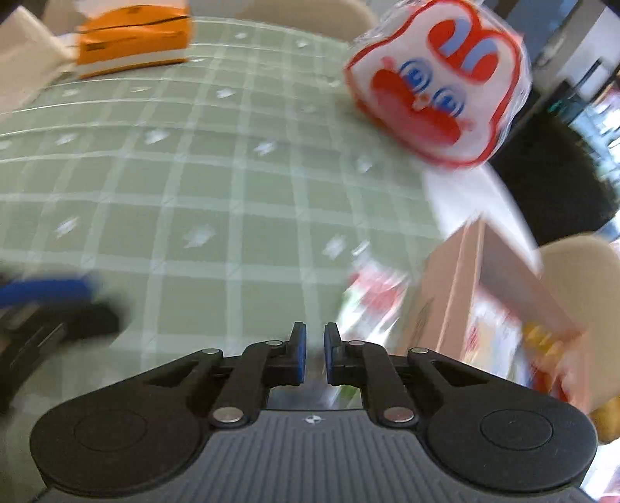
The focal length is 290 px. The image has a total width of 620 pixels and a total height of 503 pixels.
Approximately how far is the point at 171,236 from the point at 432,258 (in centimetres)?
20.7

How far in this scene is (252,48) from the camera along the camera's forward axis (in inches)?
13.65

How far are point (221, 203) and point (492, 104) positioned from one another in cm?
30.5

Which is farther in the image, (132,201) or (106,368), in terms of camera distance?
(132,201)

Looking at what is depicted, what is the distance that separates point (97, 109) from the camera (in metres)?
0.204

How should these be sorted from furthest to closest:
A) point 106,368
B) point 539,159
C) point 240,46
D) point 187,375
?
point 539,159 > point 240,46 > point 106,368 > point 187,375

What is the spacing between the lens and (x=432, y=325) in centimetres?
16.6

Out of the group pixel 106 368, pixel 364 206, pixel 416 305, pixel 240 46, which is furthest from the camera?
pixel 240 46

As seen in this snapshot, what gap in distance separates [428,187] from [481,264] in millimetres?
121

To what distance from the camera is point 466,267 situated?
6.75 inches

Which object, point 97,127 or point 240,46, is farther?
point 240,46

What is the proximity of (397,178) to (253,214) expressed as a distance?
164 mm

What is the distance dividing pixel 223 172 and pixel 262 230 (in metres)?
0.062

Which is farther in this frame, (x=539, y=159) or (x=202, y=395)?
(x=539, y=159)

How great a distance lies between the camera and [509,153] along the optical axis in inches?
66.90

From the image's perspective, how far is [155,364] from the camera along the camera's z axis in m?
0.135

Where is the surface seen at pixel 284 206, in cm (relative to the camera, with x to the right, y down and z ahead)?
(-2.2, -4.2, 21.8)

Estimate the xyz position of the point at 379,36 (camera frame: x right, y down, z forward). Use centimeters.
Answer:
(7.8, -26.7, 25.8)

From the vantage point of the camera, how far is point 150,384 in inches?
2.55

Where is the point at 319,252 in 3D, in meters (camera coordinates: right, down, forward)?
(0.005, -0.007, 0.209)

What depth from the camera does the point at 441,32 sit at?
212mm

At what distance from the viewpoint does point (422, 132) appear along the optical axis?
11.67 inches

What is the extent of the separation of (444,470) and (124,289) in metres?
0.177
